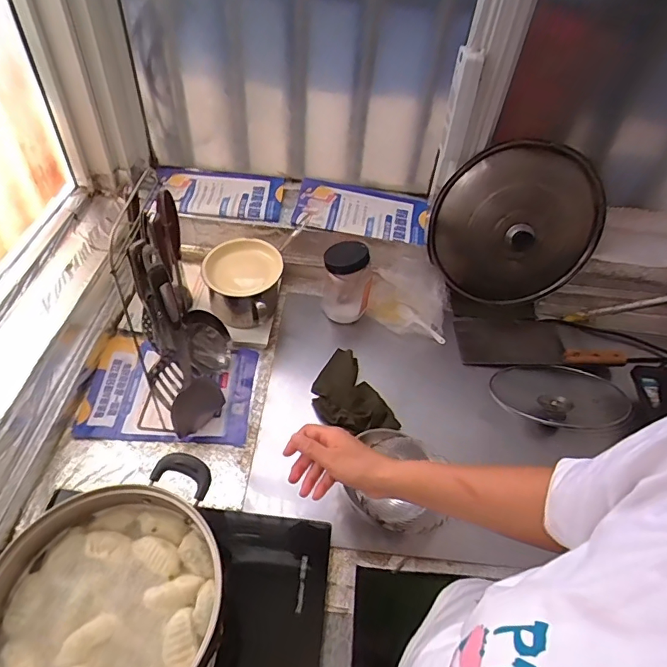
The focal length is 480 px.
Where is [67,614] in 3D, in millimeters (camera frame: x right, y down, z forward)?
(-279, 295, 499)

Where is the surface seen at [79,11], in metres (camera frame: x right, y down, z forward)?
(-0.413, -0.523, 0.772)

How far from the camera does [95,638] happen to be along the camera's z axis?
488 mm

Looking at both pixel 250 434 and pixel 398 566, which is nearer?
pixel 398 566

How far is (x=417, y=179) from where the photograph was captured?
1.02 metres

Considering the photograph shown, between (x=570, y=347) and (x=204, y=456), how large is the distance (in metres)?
0.73

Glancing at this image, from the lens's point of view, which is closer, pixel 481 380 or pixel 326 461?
pixel 326 461

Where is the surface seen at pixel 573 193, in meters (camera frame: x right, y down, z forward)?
(0.467, -0.272, 0.926)

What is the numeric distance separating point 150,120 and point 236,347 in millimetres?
530

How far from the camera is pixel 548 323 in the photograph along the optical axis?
101.8 centimetres

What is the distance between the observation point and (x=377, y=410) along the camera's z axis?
32.75 inches

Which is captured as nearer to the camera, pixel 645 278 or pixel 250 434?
pixel 250 434

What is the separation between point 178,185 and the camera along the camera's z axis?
1035 mm

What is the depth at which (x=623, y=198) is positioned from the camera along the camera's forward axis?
0.98 m

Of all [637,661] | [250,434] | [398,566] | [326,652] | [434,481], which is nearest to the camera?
[637,661]

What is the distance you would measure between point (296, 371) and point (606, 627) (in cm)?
68.5

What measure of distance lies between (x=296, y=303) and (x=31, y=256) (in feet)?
1.63

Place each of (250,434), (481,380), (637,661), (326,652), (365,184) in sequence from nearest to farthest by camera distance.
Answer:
(637,661), (326,652), (250,434), (481,380), (365,184)

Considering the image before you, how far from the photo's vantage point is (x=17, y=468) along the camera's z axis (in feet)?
2.25

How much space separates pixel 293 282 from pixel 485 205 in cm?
42.2

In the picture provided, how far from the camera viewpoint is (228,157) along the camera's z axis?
1078mm

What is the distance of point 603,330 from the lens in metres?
1.01

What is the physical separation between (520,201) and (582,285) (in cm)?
27.0
